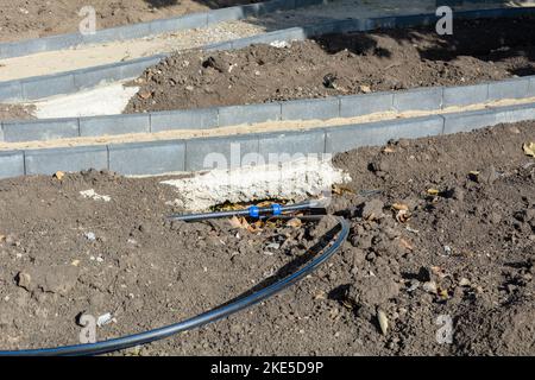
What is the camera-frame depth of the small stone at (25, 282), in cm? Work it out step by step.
Opposite edges: (24, 271), (24, 288)
Actual size across the line of sight ≈ 12.3 cm
Apparent size = 288 - 271 = 17 px
Focal length ≈ 830 px
Distance = focal length * actual size / apparent size = 830 * 12.3 / 17 = 600.5 cm
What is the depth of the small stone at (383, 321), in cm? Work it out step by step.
Opposite edges: (379, 308), (385, 335)
Actual size across the line of sight ≈ 18.2 cm
Apparent size = sqrt((385 - 379)^2 + (335 - 308)^2) = 28 px
Distance = focal length * actual size / apparent size = 830 * 18.2 / 28 = 539.5 cm
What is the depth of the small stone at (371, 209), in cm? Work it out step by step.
Opposite edges: (361, 209), (383, 209)
Actual size across the line of sight ≈ 17.9 cm
Apparent size = 383 - 361 = 22 px
Distance = focal length * actual size / apparent size = 830 * 17.9 / 22 = 675.3 cm
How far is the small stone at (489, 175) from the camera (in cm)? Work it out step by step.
Opposite edges: (477, 181), (497, 171)
Actual size across the line of sight ≈ 20.1 cm
Apparent size = sqrt((497 - 477)^2 + (181 - 171)^2) = 22 px
Distance = focal length * actual size / apparent size = 830 * 20.1 / 22 = 758.3 cm
